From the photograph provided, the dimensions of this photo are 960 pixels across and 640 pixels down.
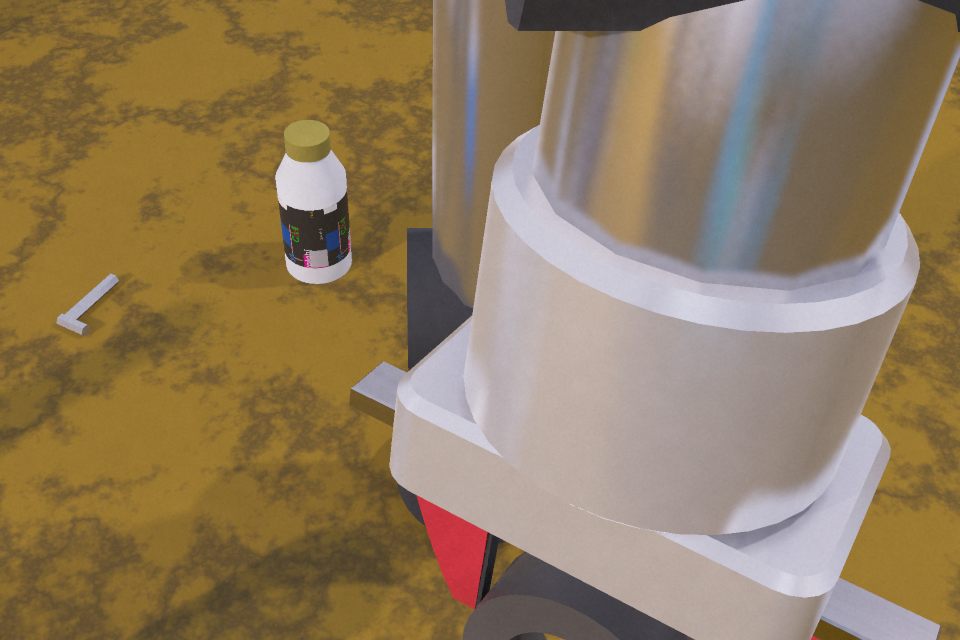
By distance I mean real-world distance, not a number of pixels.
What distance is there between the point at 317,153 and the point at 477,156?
0.935ft

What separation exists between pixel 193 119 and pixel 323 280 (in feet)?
0.771

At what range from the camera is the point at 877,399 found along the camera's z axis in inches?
28.89

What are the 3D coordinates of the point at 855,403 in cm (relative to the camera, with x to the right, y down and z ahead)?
(6.2, 1.4, 18.3)

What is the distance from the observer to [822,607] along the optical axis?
189mm

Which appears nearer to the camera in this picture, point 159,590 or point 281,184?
point 159,590

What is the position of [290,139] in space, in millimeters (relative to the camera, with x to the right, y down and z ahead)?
(-124, -118, 726)

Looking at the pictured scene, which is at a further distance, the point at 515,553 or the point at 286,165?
the point at 286,165

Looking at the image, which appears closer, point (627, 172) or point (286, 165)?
point (627, 172)

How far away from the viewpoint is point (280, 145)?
0.911 m

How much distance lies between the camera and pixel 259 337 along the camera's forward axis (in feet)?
2.481

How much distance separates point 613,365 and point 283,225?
62.6cm

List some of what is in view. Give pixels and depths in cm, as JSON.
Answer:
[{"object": "bottle", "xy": [313, 205], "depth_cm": 74.5}]

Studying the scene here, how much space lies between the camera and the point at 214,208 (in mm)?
851

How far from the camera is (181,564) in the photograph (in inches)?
24.76

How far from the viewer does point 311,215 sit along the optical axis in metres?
0.751

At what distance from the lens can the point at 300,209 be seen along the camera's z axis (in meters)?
0.748

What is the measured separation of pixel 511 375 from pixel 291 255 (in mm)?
617
